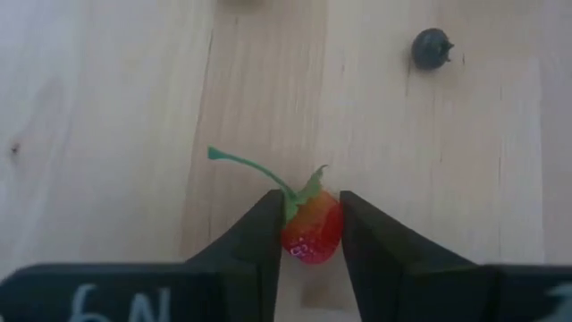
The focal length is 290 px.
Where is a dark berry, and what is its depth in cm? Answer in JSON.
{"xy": [432, 47], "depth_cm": 10.8}
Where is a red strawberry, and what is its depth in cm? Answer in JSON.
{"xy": [311, 231], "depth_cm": 9.2}
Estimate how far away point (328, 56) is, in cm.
11.3
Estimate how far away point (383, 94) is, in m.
0.113
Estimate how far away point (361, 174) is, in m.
0.108
